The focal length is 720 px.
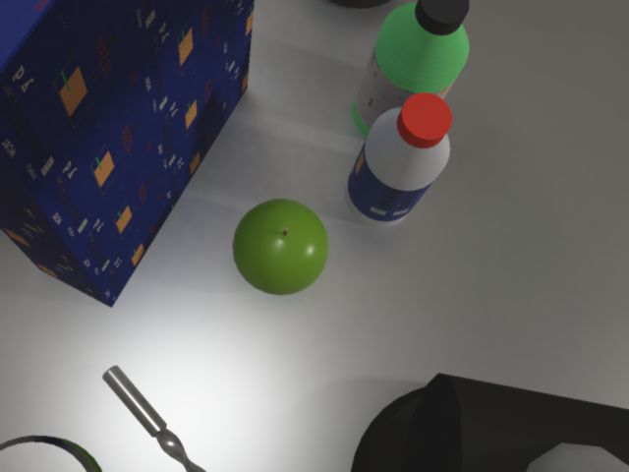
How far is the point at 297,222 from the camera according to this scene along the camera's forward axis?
0.469m

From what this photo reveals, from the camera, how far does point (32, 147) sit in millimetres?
263

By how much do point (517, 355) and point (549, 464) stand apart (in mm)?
227

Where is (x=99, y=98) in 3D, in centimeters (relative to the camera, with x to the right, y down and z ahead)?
(-8.8, -5.6, 29.8)

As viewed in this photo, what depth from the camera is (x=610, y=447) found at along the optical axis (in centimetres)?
32.1

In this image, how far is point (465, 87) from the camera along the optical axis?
582 millimetres

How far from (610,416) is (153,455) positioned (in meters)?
0.283

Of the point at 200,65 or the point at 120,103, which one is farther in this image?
the point at 200,65

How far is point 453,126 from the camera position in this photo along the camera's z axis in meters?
0.571

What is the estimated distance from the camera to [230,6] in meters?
0.408

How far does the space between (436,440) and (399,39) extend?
246mm

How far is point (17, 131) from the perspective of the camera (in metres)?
0.245

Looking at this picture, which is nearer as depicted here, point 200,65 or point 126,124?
point 126,124

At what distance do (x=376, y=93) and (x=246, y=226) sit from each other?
0.131 meters

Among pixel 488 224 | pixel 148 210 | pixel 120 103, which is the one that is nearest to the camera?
pixel 120 103

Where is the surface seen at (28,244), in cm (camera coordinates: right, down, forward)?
(-16.1, 0.5, 40.9)

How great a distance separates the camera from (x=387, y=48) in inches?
18.18

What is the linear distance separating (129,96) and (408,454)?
0.770ft

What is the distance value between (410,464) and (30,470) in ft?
0.734

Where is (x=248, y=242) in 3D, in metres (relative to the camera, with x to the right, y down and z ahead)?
(-0.043, 0.004, 0.467)

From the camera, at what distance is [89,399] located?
0.477 m

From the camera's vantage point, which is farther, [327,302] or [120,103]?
[327,302]

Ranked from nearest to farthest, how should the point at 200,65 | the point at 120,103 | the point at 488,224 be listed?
1. the point at 120,103
2. the point at 200,65
3. the point at 488,224
